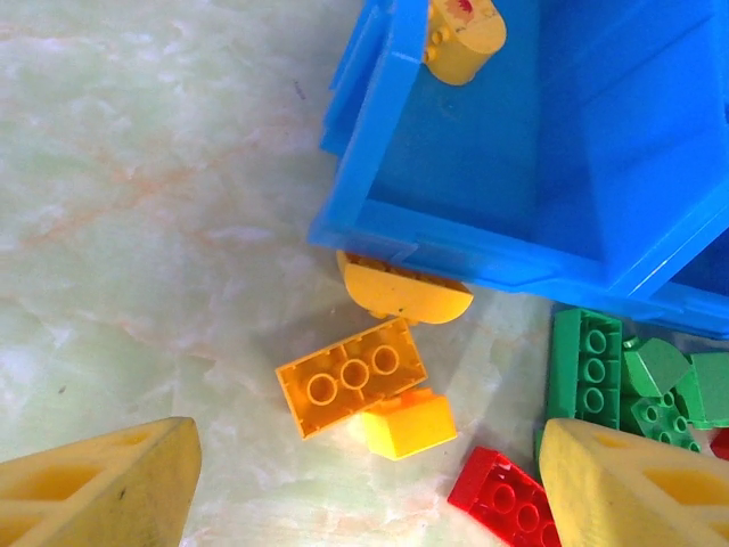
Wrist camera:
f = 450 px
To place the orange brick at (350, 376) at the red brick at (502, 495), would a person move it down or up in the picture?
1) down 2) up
1) down
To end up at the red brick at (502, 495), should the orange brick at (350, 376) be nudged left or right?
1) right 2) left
1) right
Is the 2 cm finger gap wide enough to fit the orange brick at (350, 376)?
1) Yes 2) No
2) No
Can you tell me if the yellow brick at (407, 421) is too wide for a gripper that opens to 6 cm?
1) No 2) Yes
1) No
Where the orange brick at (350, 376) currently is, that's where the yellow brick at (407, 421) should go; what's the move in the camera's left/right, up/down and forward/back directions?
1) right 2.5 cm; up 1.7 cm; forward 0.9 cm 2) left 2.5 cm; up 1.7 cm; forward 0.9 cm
2) left 2.5 cm; up 1.7 cm; forward 0.9 cm
